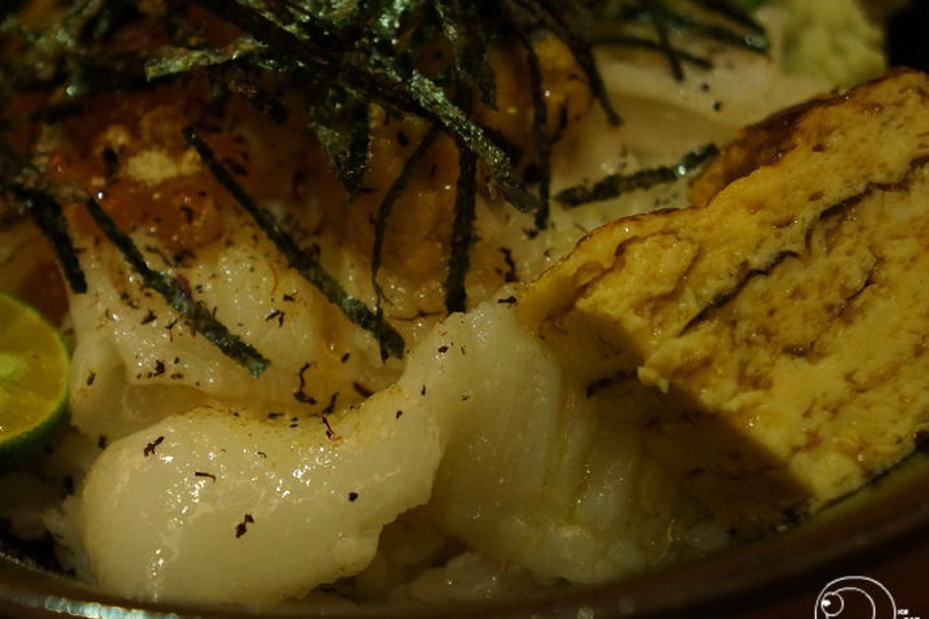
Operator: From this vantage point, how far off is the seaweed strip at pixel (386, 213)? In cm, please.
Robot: Roughly 20.0 centimetres.
